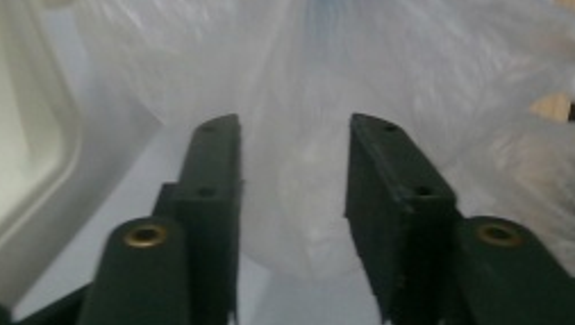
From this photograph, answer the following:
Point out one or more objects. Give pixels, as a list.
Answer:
- bag (401, 46)

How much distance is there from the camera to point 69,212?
167 millimetres

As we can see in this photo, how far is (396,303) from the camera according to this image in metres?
0.08

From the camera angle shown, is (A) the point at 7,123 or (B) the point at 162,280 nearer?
(B) the point at 162,280

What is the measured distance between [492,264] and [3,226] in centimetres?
12.4

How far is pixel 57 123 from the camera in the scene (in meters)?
0.14

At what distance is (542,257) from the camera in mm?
69

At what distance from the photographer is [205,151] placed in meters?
0.09

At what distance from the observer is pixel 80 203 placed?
0.557 feet

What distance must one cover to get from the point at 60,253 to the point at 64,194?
0.072 ft

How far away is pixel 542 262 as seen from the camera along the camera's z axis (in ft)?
0.22

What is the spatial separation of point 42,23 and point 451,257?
11.5 centimetres

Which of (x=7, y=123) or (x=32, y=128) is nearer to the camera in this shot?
(x=32, y=128)

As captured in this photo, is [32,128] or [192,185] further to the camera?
[32,128]

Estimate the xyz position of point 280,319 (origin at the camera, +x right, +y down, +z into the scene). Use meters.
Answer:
(-0.003, 0.050, 0.163)

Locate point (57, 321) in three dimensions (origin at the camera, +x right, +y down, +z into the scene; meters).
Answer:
(-0.030, 0.021, 0.065)

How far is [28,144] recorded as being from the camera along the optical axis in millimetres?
159

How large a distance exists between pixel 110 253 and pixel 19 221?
8.9 centimetres
